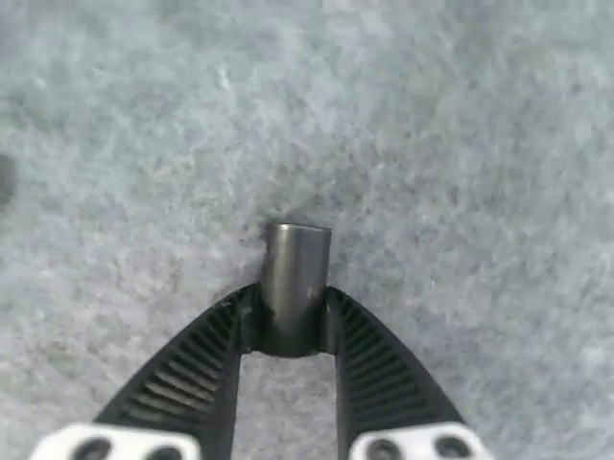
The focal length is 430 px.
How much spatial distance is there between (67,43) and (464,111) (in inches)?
4.35

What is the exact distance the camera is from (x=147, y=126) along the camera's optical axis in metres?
0.120

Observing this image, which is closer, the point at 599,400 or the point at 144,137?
the point at 144,137

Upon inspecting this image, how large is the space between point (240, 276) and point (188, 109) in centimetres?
5.0

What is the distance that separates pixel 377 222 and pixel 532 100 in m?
0.057

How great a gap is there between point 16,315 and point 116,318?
1.12 inches

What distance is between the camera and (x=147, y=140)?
12.1 centimetres

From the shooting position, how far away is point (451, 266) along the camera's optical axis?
136mm

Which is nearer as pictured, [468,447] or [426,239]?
[468,447]

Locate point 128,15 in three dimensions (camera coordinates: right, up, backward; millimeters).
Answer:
(-50, 57, -114)

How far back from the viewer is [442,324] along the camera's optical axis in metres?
0.140

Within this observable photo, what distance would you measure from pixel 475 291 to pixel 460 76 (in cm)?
6.6

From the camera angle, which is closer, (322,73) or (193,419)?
(193,419)

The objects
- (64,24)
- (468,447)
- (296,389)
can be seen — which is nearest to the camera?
(468,447)

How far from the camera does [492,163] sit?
0.130m

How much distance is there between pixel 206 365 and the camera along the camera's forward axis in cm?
9.5

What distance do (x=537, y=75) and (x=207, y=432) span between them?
0.126 metres

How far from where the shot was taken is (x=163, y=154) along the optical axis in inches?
4.81

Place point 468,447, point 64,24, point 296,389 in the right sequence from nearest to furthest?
1. point 468,447
2. point 64,24
3. point 296,389

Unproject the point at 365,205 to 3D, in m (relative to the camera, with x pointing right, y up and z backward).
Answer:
(0.015, 0.008, -0.129)

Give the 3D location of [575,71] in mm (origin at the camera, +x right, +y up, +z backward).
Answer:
(75, 46, -126)

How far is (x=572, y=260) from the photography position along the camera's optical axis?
13.9cm

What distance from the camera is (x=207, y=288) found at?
5.14 inches
